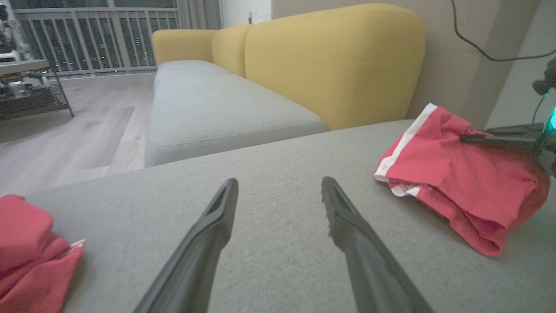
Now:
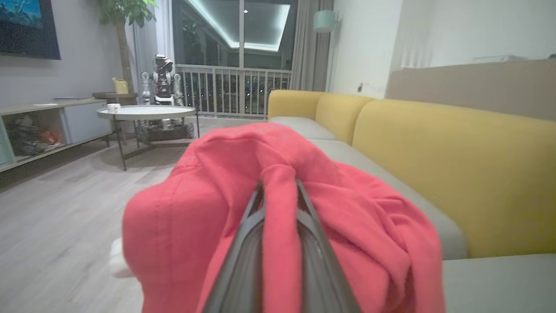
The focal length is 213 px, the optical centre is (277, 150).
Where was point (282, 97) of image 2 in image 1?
[167, 38]
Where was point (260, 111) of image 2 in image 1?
[151, 62]
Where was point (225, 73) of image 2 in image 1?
[91, 17]
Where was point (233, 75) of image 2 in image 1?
[102, 19]
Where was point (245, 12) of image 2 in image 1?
out of view
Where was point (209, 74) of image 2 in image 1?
[69, 20]
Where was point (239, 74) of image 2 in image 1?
[111, 17]
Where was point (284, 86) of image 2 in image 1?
[172, 28]
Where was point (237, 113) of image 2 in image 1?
[121, 68]
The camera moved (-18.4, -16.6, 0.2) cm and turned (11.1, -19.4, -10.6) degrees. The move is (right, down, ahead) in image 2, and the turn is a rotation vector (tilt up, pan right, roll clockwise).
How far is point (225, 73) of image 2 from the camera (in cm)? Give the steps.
Match in image 1: (91, 17)
Lens distortion: too large to triangulate
Depth: about 321.3 cm
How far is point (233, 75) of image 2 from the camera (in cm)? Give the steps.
Match in image 1: (102, 19)
Lens distortion: too large to triangulate
Depth: about 324.1 cm
